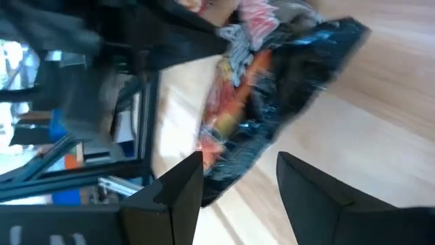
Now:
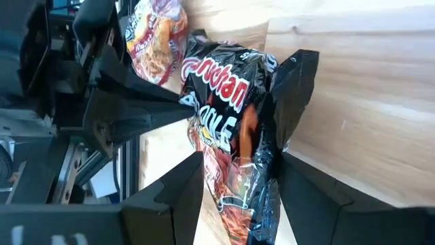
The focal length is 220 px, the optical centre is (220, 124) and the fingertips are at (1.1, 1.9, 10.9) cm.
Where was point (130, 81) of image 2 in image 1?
[170, 6]
